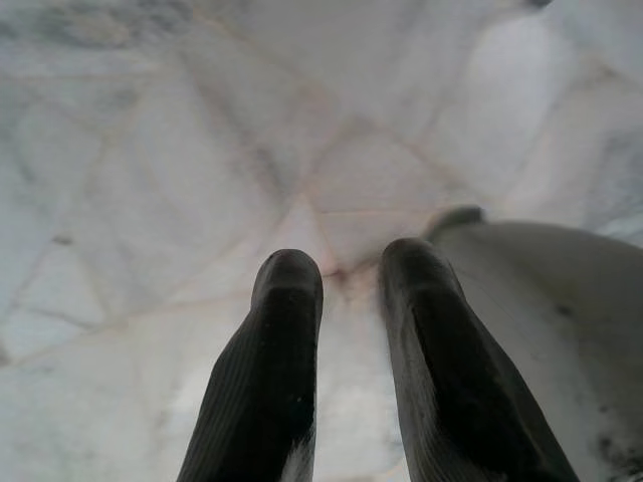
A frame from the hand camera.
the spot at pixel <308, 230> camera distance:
60.9 cm
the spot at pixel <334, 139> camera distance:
61.0 cm
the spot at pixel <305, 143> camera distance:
61.3 cm
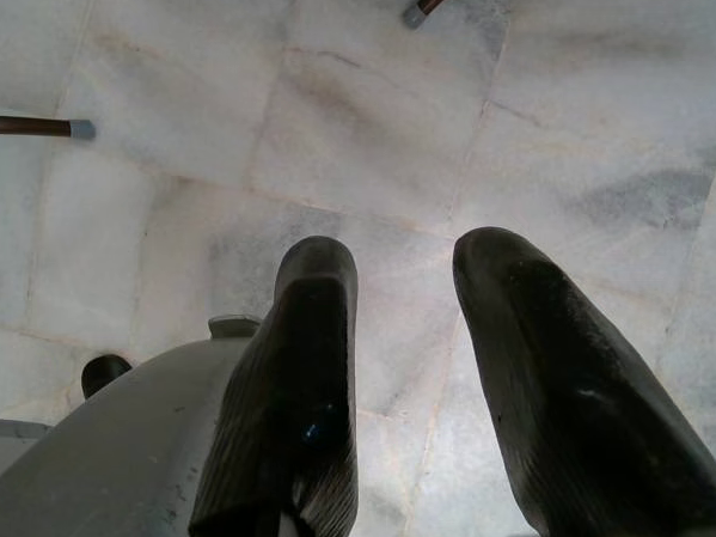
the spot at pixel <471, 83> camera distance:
66.2 cm
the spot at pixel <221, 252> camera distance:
64.6 cm
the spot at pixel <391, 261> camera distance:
64.5 cm
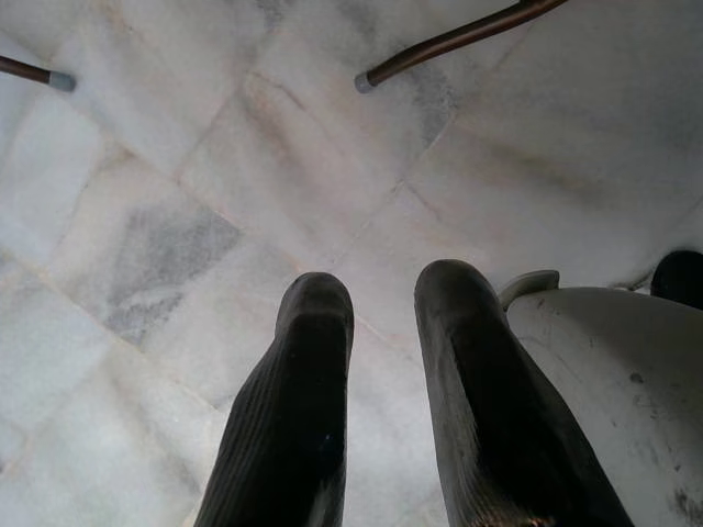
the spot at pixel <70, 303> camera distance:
72.5 cm
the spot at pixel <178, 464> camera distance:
71.7 cm
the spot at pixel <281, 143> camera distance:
66.3 cm
